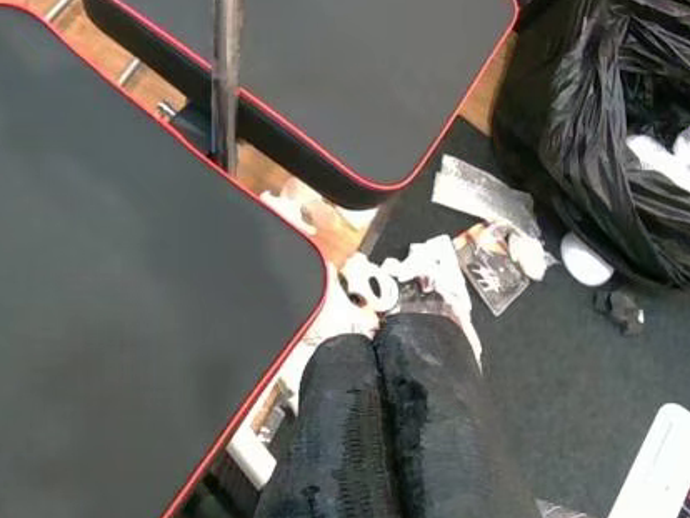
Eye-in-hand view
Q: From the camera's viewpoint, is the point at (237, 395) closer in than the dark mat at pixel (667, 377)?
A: yes
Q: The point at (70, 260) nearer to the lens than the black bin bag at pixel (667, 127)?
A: yes
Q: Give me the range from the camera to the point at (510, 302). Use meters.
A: It's 1.002m away.
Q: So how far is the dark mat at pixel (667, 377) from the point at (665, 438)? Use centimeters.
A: 10.8cm or so.
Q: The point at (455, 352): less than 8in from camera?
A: yes
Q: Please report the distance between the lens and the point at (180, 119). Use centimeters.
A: It's 45.8cm away.
